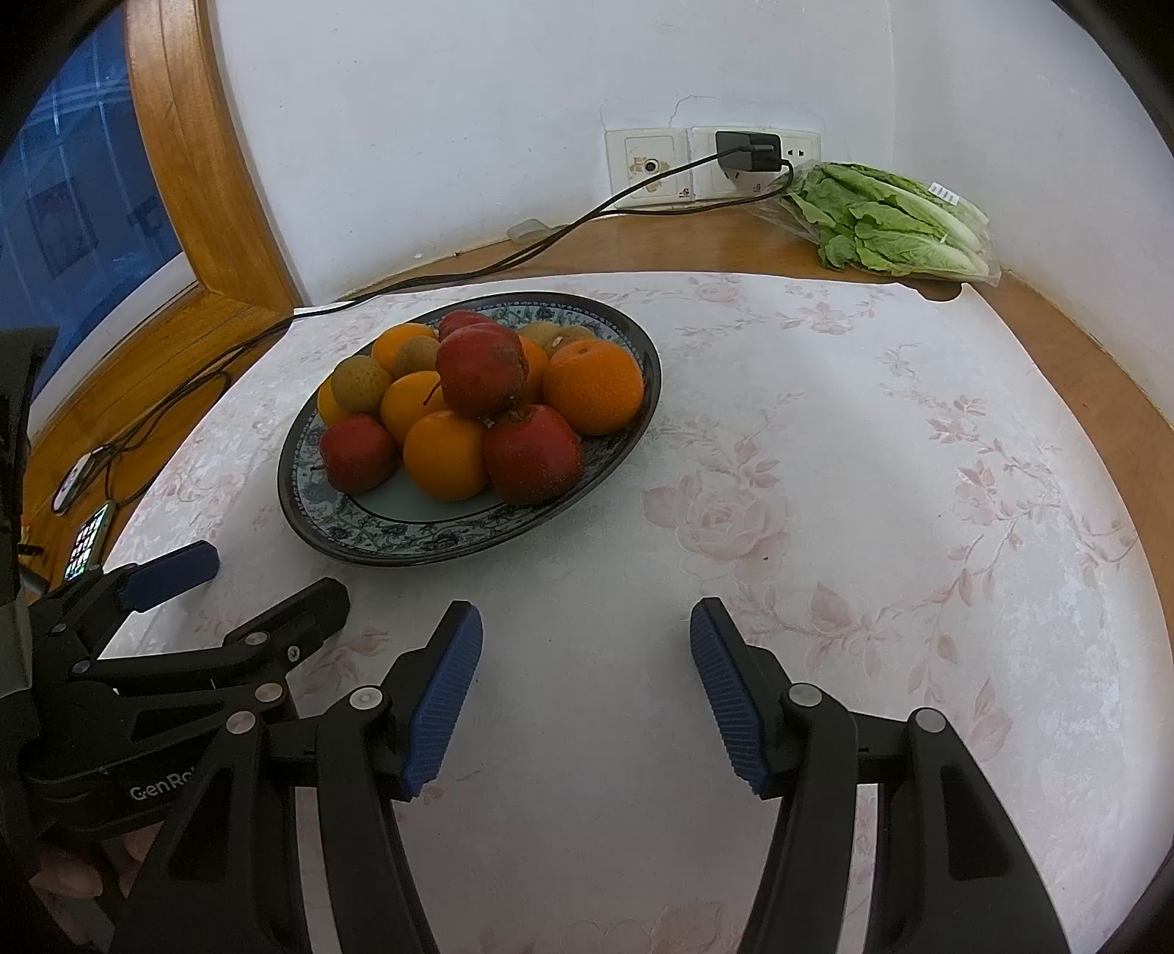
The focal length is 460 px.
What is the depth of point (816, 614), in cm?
12.1
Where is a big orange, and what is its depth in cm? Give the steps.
Location: (593, 382)
Opposite edges: (543, 388), (643, 388)
Size in pixels = 643 - 543 = 100 px
Physical size ≈ 3.4 cm
Distance = focal length × physical size / size in pixels = 460 × 3.4 / 100 = 15.6 cm
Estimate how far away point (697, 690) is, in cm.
11.3
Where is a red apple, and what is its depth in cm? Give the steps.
Location: (532, 448)
Opposite edges: (518, 409), (548, 500)
Size in pixels = √((548 - 518)² + (500 - 409)²) = 96 px
Physical size ≈ 3.0 cm
Distance = focal length × physical size / size in pixels = 460 × 3.0 / 96 = 14.4 cm
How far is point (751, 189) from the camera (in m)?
0.39
